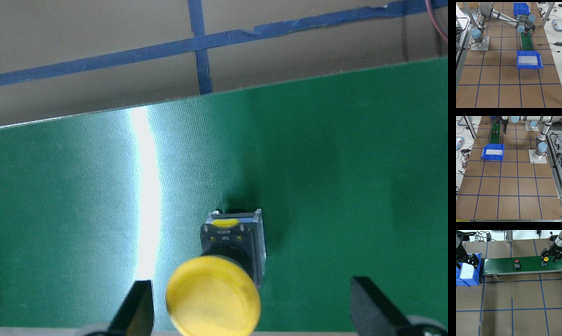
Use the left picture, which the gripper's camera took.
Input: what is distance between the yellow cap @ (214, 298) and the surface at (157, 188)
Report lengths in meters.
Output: approx. 0.087 meters
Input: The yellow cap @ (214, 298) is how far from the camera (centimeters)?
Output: approx. 13.6 centimeters
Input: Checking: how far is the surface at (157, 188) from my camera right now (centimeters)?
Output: approx. 20.3 centimeters
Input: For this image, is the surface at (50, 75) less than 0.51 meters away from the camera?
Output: yes
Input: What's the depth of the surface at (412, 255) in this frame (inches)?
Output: approx. 7.1 inches
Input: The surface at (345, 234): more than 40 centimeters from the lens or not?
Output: no
